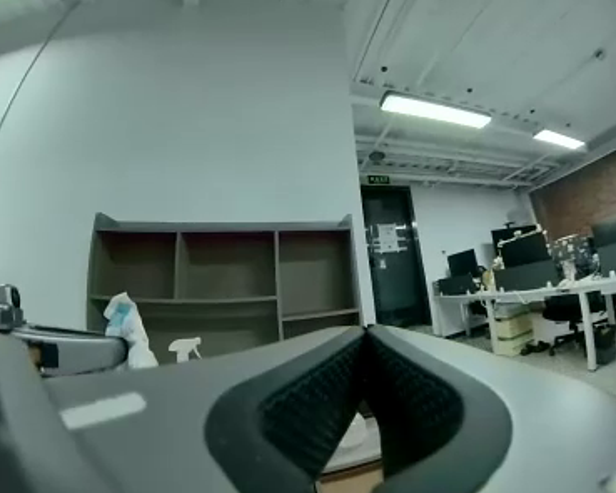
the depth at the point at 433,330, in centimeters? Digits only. 343.1
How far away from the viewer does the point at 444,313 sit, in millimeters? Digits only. 3483
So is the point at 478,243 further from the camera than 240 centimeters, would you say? Yes.
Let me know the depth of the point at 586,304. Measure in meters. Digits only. 1.241
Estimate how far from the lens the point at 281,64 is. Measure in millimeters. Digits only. 1110
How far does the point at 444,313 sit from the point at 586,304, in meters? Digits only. 2.301
